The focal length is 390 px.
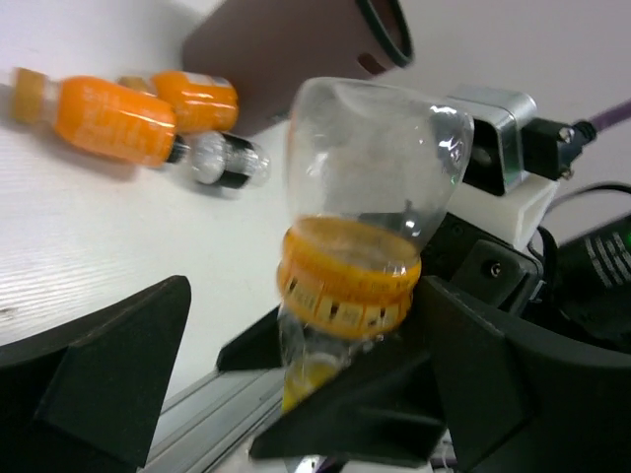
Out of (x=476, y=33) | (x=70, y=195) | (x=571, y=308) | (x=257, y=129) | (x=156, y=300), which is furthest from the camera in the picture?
(x=476, y=33)

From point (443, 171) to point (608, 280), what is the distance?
121 millimetres

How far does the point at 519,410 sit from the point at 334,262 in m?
0.07

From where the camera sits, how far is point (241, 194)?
50.5 cm

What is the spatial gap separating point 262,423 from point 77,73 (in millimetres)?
400

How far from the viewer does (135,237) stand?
35.8cm

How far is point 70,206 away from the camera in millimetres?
316

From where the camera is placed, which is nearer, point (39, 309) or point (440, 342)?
point (440, 342)

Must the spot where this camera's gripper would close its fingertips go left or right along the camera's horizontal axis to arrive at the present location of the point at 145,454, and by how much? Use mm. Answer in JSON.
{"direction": "left", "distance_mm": 46}

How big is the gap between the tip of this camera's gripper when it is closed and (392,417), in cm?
7.6

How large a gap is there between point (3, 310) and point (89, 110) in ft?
0.52

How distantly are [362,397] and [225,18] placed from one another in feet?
1.46

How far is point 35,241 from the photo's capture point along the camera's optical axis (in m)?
0.28

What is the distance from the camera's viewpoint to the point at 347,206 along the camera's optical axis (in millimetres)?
133

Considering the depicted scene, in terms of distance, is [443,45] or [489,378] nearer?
[489,378]

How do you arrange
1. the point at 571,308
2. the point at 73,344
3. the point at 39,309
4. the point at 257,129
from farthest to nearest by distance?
1. the point at 257,129
2. the point at 39,309
3. the point at 571,308
4. the point at 73,344

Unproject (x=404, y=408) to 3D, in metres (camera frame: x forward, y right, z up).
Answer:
(0.171, 0.038, -0.074)

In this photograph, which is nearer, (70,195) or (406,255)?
(406,255)

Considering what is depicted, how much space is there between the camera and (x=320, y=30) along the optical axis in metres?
0.39

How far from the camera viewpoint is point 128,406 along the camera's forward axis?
10.4cm

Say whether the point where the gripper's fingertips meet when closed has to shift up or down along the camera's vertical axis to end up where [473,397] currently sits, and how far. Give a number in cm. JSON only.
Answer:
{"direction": "down", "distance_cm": 2.4}

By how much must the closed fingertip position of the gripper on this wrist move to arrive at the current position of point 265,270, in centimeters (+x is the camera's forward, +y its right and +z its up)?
(35.4, -6.3, -2.1)

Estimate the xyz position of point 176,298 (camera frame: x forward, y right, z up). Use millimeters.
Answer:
(139, -51, -20)

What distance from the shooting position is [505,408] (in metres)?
0.08

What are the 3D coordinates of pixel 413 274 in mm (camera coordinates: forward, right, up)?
(142, 35, -12)

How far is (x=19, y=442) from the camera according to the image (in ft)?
0.23

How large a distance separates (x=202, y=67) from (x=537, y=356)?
1.625 feet
